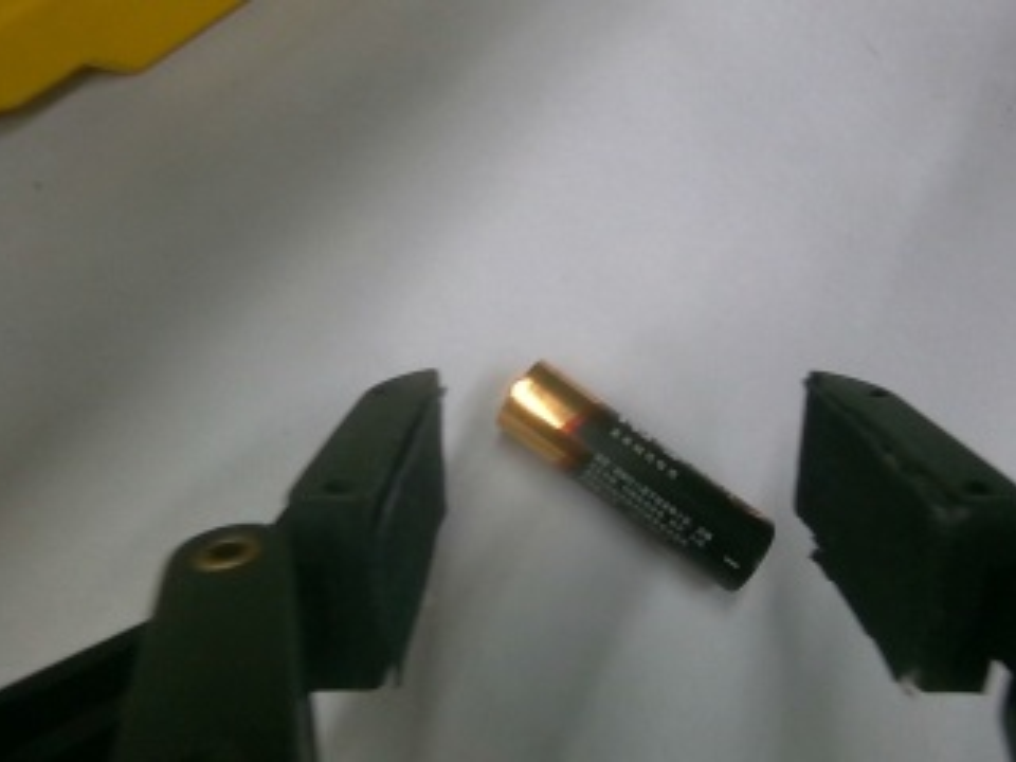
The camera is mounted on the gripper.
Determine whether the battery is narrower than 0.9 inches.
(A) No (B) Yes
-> (B) Yes
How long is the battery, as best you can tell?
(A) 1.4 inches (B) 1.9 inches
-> (B) 1.9 inches
